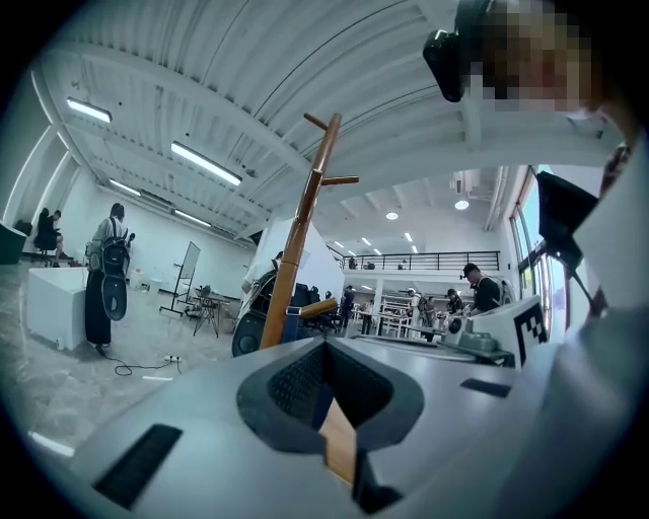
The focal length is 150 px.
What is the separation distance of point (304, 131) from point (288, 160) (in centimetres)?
43.2

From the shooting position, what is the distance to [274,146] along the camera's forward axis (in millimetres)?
1580

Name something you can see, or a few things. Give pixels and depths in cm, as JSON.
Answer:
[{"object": "rack pole", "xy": [299, 234], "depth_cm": 26.4}]

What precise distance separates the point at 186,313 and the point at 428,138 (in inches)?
227.58

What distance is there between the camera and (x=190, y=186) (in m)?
2.829

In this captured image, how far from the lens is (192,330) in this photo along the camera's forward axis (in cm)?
243.4

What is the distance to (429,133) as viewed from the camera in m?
1.158

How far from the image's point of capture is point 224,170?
1848 mm

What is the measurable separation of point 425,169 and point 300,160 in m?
1.581

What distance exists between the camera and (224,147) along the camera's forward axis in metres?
1.764

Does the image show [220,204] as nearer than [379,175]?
No

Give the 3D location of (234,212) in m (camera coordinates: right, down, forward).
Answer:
(-2.581, -1.406, 3.946)

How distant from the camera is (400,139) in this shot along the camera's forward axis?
1350 mm

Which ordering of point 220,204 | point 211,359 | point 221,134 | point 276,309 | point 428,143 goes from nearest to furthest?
point 276,309 < point 428,143 < point 221,134 < point 211,359 < point 220,204

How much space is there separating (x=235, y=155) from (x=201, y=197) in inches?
93.82

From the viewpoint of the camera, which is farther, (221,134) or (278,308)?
(221,134)

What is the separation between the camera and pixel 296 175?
7.508ft

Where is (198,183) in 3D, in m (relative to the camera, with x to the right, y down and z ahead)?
(-2.901, -1.779, 2.717)
